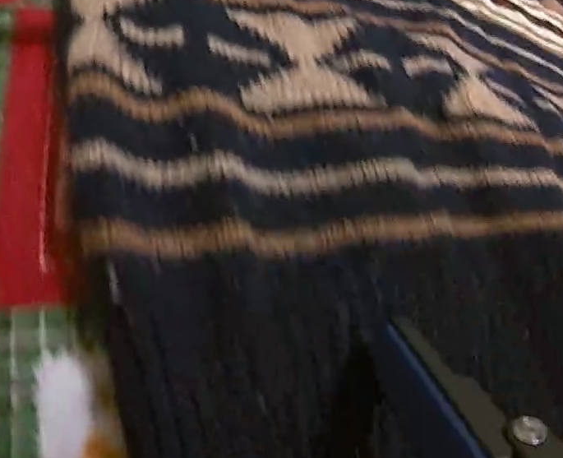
Input: Guess how far the sweater at [382, 80] is from the lens. Tell me briefly.
Output: In this image, the depth of the sweater at [382, 80] is roughly 16.6 cm.
Input: How far is the sweater at [382, 80] away from the surface at [519, 388]? Tell me briefly.
Output: From the sweater at [382, 80] to the surface at [519, 388] it is 10.8 cm.
Input: How far from the camera would you say the surface at [528, 122] is? Tell me briefly.
Output: The distance between the lens and the surface at [528, 122] is 19.4 cm.
Input: Could you estimate how far the surface at [544, 60] is from the camera? Tell me briefly.
Output: The surface at [544, 60] has a depth from the camera of 25.0 cm.
Input: Depth to the surface at [519, 388], please. Tell me briefly.
Output: The camera sees the surface at [519, 388] at a depth of 13.3 cm.
